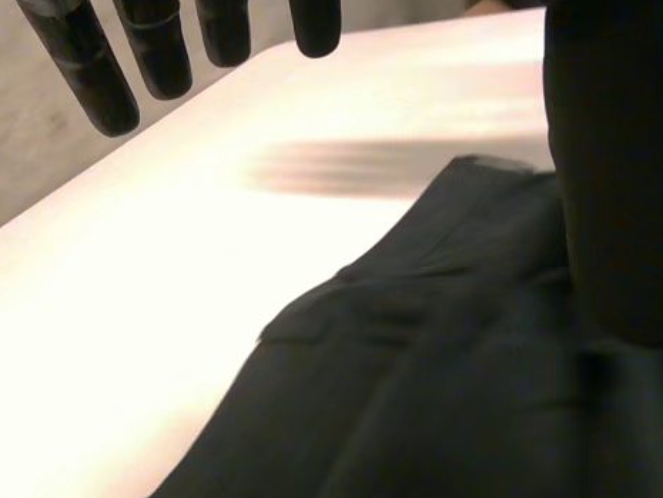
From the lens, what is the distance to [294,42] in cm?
100.1

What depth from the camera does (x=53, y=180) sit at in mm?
736

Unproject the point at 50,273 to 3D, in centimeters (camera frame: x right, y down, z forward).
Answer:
(-27.3, 2.4, 54.1)

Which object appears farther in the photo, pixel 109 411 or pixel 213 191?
pixel 213 191

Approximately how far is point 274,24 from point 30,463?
2.878ft

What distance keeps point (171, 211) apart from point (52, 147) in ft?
0.920

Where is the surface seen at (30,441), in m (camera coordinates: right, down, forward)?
(-0.190, 0.122, 0.351)

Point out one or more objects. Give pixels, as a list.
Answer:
- shorts (471, 444)

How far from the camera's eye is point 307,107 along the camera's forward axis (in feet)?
2.290

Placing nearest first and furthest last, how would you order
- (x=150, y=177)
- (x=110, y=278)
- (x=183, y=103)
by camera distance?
(x=110, y=278) → (x=150, y=177) → (x=183, y=103)

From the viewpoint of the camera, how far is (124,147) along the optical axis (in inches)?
31.38

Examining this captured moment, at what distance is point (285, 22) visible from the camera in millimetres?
1036

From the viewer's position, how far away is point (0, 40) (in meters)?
0.666

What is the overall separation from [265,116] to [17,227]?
330mm

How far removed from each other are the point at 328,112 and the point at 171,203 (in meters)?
0.214

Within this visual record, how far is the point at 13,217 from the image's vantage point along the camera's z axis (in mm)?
699

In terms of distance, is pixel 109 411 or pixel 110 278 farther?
pixel 110 278

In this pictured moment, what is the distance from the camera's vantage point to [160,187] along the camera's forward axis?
2.073ft
